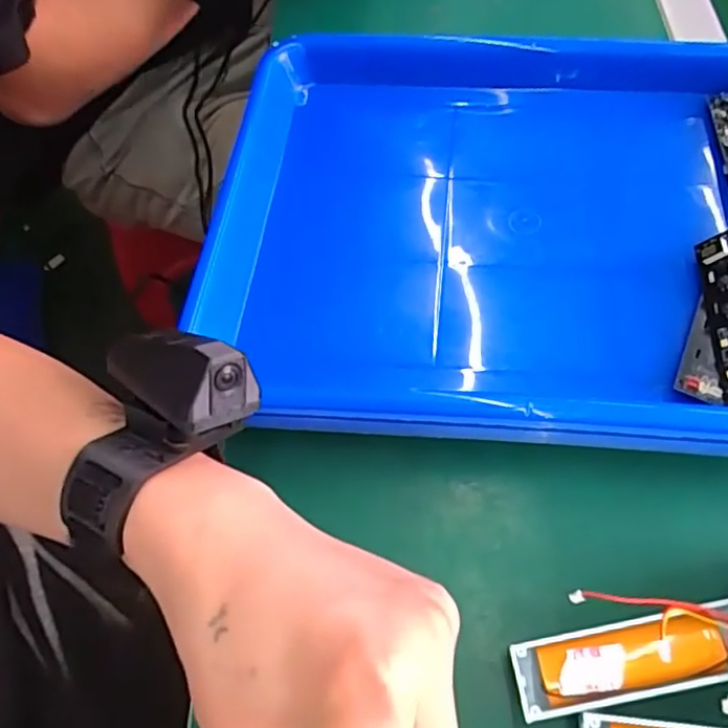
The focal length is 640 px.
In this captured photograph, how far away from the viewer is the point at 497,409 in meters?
0.273

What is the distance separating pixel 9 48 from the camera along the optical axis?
1.411 ft

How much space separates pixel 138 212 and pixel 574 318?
21.78 inches

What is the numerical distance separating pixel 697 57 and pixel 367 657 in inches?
14.63

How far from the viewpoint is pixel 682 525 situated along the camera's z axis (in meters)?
0.296

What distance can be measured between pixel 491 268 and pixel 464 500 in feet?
0.396

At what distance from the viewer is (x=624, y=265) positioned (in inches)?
12.84

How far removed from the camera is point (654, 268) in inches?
12.72

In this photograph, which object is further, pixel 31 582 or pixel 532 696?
pixel 31 582

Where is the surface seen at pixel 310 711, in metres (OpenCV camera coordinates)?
(-0.013, 0.092, 0.184)

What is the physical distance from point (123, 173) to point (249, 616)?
578mm

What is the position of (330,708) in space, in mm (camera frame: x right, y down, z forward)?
(-8, 89, 180)

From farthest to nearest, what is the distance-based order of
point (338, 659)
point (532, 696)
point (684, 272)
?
1. point (684, 272)
2. point (532, 696)
3. point (338, 659)

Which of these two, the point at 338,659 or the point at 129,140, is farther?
the point at 129,140

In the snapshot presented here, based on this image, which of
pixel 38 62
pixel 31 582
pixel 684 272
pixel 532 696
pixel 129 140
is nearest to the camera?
pixel 532 696

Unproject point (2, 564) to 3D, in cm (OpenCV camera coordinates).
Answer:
(-18.5, 10.1, 36.2)

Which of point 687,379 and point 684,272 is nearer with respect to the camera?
point 687,379

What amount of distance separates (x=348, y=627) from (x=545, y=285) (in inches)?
8.12

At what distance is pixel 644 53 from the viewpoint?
1.174ft

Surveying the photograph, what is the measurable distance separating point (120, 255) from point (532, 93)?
71.1 centimetres

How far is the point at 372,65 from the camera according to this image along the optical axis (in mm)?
397

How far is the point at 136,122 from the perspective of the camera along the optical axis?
654mm

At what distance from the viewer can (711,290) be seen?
302mm
